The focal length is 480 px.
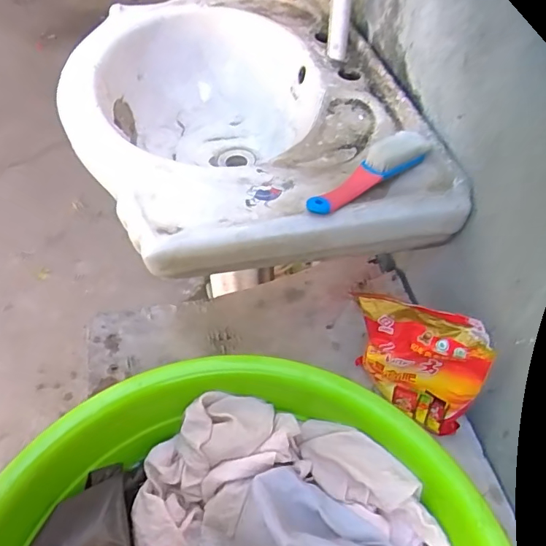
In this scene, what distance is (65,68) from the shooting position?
2.090 ft

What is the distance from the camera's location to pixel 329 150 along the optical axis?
1.771 feet

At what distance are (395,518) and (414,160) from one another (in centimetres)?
34.0

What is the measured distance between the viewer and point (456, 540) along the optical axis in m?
0.382

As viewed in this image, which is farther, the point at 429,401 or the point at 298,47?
the point at 298,47

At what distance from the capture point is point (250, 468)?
16.48 inches

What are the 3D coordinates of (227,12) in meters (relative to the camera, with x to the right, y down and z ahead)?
(-0.074, -0.421, 0.779)

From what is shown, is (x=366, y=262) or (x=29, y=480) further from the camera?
(x=366, y=262)

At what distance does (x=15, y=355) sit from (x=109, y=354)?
29.73 inches

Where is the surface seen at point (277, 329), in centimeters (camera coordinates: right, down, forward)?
(0.6, 7.9, 67.3)

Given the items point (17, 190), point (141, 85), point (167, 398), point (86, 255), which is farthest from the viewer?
point (17, 190)

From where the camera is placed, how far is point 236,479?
0.419 m

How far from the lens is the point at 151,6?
0.757 meters

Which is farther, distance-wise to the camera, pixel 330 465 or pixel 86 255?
pixel 86 255

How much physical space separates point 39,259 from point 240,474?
1.305m

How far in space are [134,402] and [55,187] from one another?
4.991ft

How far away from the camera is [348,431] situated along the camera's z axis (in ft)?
1.417

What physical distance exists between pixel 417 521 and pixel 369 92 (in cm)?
48.2

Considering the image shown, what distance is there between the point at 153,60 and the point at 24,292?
0.914 metres

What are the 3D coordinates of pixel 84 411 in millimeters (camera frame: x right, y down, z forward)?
(-163, 119, 416)

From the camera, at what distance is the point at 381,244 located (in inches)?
19.78

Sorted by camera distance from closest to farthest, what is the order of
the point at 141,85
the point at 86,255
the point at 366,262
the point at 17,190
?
the point at 366,262
the point at 141,85
the point at 86,255
the point at 17,190

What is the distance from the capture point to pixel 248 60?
78.9cm
